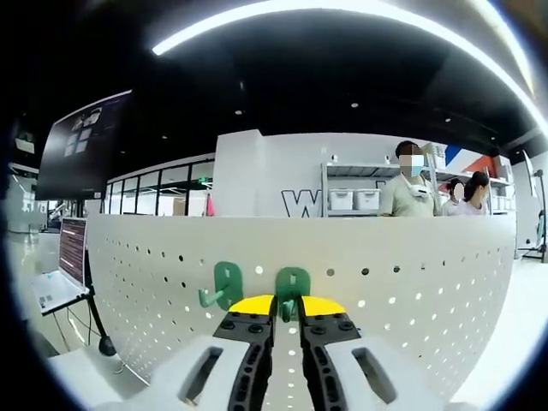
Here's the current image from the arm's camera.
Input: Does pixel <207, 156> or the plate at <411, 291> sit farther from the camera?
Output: pixel <207, 156>
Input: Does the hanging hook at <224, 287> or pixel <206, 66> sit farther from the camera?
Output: pixel <206, 66>
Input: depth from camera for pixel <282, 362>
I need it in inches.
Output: 5 in
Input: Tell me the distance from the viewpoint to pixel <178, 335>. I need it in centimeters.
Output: 14 cm
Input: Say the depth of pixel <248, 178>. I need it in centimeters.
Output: 260 cm
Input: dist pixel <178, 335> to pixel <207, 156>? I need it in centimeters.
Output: 398 cm
